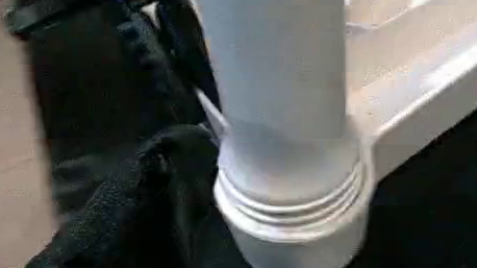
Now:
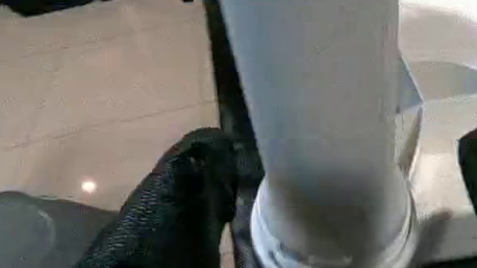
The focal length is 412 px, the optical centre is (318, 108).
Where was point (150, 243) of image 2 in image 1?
on the gripper
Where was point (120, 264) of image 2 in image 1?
on the gripper
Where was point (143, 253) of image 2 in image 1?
on the gripper
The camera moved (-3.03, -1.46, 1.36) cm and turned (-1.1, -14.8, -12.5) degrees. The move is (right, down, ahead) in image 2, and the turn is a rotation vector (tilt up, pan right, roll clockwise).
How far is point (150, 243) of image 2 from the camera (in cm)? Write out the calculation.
Match in image 1: it moves with the camera, so can't triangulate
Depth ≈ 5.9 cm
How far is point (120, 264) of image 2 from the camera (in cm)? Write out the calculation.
Match in image 1: it moves with the camera, so can't triangulate
Depth ≈ 5.5 cm
